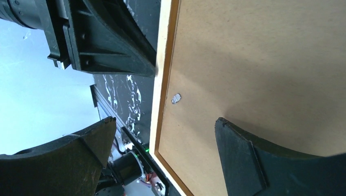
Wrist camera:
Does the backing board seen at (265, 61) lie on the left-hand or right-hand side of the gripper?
right
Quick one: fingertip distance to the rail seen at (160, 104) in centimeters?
8.1 centimetres
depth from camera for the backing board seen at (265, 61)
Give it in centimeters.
11.7 centimetres
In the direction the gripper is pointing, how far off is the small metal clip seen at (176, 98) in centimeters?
5.2 centimetres
